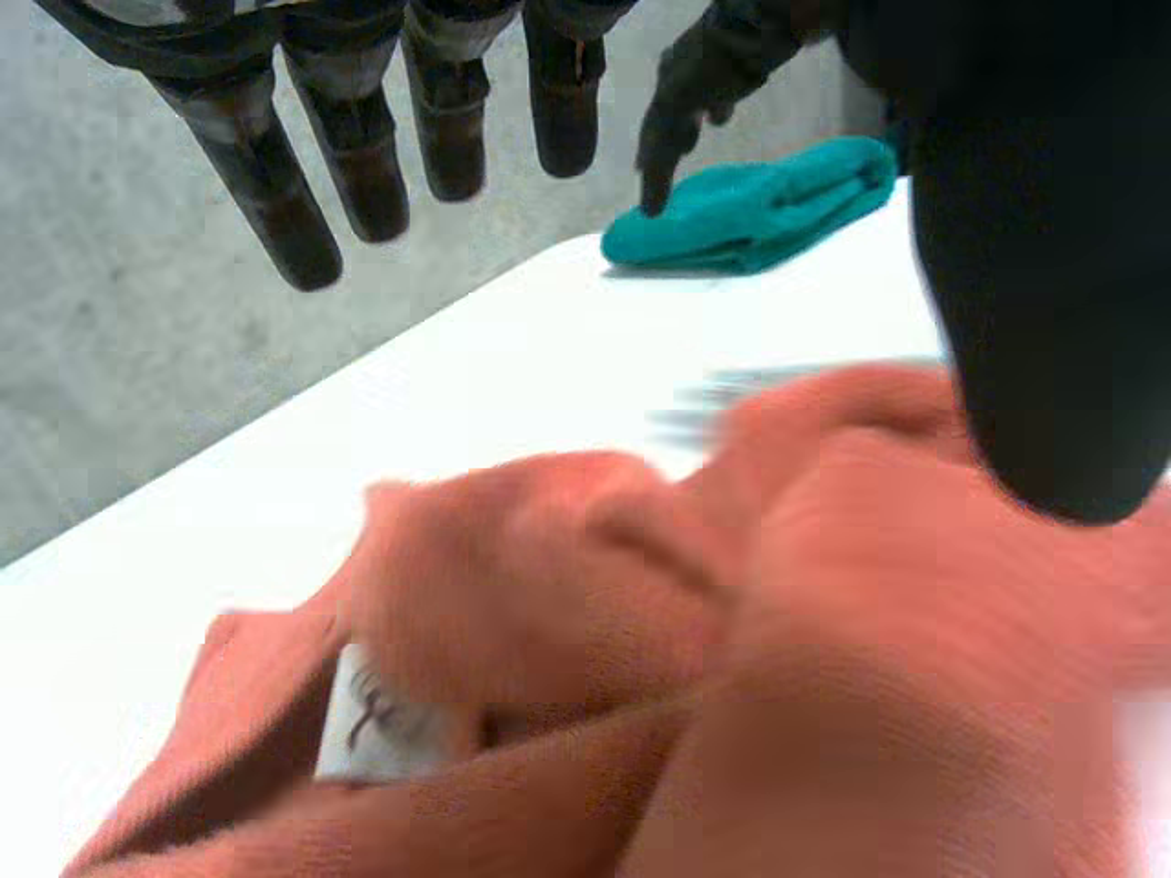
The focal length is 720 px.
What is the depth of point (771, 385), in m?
0.390
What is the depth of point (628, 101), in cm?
104.8
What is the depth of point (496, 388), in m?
0.528
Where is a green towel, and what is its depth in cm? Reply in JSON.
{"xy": [734, 218], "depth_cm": 53.7}
